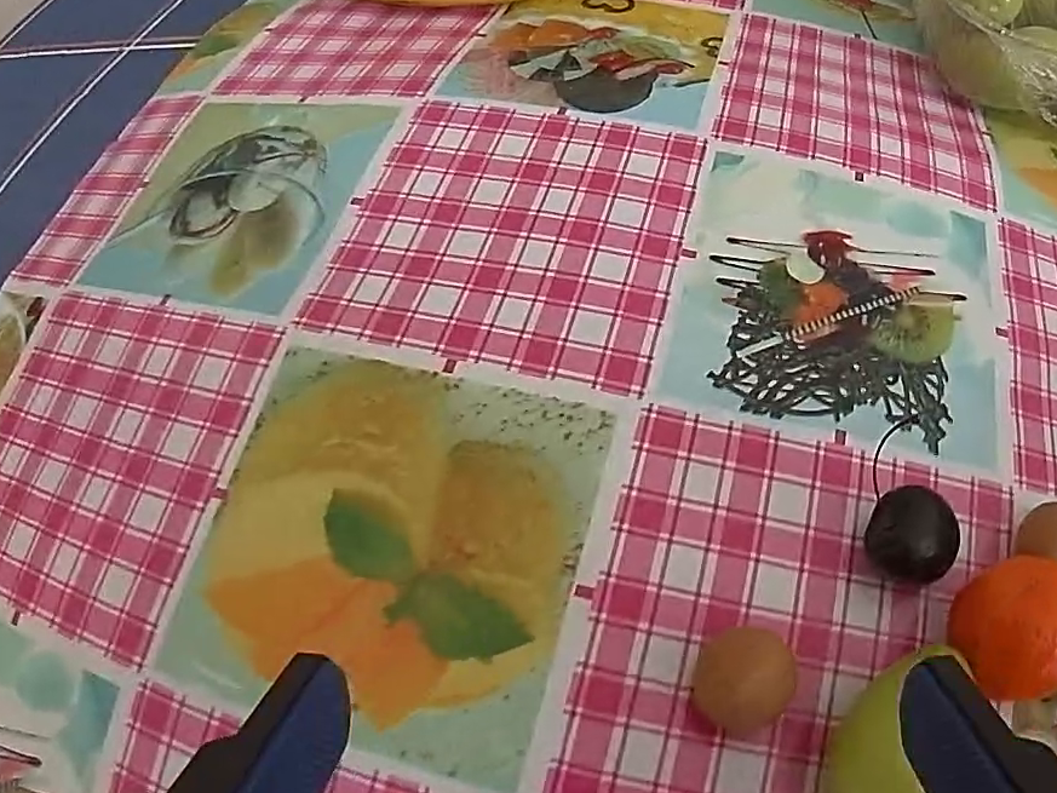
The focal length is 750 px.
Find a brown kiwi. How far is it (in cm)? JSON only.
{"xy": [744, 678], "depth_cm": 17.2}
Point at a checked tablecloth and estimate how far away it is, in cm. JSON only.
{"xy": [503, 233], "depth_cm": 25.8}
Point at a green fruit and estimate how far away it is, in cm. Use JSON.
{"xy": [871, 780], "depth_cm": 15.2}
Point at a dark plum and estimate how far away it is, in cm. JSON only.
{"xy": [915, 532], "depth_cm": 18.9}
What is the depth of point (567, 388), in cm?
22.9
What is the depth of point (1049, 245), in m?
0.266
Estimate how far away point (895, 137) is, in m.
0.286
